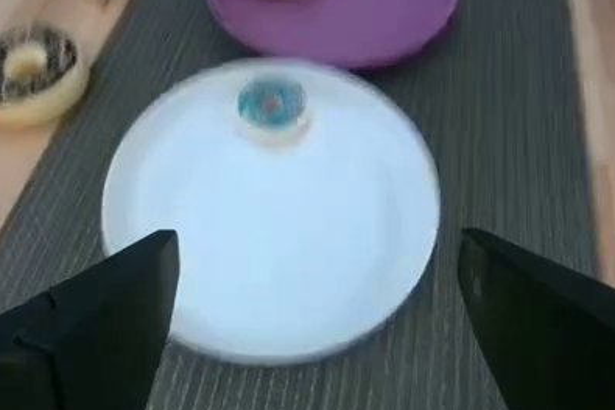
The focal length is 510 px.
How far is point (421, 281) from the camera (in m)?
0.290
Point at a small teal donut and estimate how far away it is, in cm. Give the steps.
Pixel: (270, 98)
Edge pixels: (238, 105), (305, 105)
Span in the image = 305 − 238 = 67 px
Actual span ≈ 4.4 cm
Depth = focal length × actual span / span in the image = 510 × 4.4 / 67 = 33.5 cm
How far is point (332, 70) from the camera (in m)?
0.368
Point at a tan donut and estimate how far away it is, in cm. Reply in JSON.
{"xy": [28, 70], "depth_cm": 34.6}
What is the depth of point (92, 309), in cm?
6.9
